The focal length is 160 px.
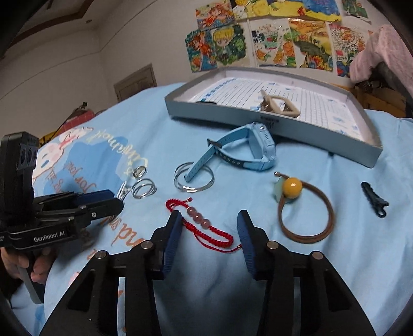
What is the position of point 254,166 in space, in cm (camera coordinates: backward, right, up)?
(-17.1, 5.2, 0.9)

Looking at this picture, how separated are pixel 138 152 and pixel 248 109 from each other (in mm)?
172

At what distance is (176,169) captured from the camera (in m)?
0.19

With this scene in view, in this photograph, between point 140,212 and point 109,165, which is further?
point 109,165

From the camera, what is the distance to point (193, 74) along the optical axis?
1133mm

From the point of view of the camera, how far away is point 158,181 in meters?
0.18

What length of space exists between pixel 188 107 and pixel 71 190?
21.7cm

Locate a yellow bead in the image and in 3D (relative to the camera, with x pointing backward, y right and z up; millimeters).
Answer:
[293, 188], at (-120, 72, -12)

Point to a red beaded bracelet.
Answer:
(204, 225)

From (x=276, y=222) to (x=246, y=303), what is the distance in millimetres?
67

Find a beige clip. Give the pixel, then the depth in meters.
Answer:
(280, 104), 0.191 meters

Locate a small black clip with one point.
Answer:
(375, 199)

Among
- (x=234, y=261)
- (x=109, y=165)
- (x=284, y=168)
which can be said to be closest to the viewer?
(x=234, y=261)

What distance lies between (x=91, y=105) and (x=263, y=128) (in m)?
2.52

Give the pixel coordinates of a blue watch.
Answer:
[248,147]

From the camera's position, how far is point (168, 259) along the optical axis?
76 mm

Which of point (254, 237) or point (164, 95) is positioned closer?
point (254, 237)

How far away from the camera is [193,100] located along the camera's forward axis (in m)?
0.30

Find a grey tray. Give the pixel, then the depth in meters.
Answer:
(284, 128), 0.171 meters

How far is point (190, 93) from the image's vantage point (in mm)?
304

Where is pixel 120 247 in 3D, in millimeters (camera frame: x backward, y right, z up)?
(-100, -67, -56)

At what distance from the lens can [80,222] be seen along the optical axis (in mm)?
101

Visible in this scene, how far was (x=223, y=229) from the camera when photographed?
0.369 ft
